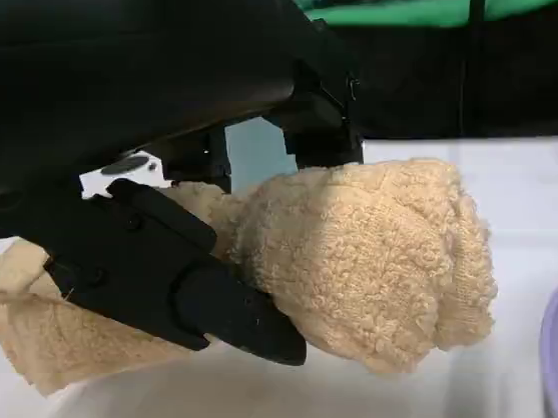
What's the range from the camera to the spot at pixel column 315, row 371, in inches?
7.4 in
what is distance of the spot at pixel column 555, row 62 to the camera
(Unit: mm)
628 mm
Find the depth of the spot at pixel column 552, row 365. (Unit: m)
0.141 m
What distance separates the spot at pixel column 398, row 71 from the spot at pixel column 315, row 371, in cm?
70.3 cm
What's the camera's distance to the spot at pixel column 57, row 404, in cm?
20.1 cm
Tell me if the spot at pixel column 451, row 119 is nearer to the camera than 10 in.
No
